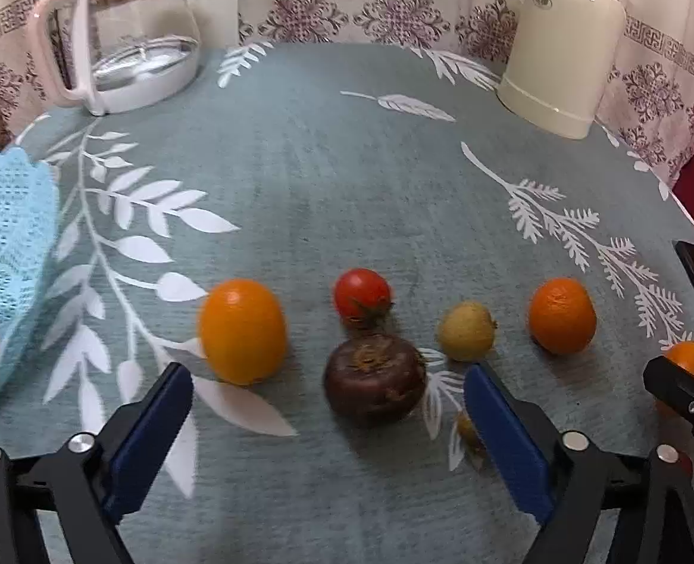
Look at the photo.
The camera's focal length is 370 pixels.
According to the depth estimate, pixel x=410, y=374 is 12.8 cm from the camera.
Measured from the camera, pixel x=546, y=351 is 16.9 cm away.
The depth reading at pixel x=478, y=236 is 21.6 cm.
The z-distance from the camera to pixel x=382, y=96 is 32.3 cm.
